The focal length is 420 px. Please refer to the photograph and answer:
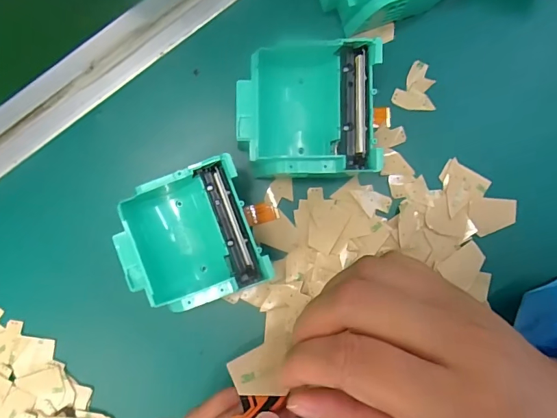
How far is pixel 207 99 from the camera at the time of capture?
0.885 ft

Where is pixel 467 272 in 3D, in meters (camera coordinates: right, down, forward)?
(0.116, 0.039, 0.260)

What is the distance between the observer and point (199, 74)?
0.883ft

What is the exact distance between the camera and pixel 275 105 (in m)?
0.24

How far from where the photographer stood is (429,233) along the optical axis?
0.855 ft

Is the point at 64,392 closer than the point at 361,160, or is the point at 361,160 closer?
the point at 361,160

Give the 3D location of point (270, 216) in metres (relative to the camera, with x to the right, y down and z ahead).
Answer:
(-0.005, 0.005, 0.265)

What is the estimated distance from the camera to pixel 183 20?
10.69 inches

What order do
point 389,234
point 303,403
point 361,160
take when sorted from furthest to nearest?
1. point 389,234
2. point 361,160
3. point 303,403

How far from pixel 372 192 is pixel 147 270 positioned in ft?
0.47

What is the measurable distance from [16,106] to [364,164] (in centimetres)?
22.3

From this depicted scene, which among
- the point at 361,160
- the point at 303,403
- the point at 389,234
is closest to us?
the point at 303,403

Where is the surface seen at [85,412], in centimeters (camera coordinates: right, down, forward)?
(-12.0, 12.6, 26.4)

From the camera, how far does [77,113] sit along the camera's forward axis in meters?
0.27

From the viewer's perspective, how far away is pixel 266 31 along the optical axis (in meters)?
0.27

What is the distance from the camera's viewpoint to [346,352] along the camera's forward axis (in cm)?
15.4

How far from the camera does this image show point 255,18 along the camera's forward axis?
10.48 inches

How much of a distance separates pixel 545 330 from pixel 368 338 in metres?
0.12

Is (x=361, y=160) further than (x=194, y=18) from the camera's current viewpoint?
No

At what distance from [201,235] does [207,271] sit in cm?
2.3

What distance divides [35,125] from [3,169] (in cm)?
3.5

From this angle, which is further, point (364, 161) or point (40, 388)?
point (40, 388)

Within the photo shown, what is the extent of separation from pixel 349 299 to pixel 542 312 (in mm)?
122
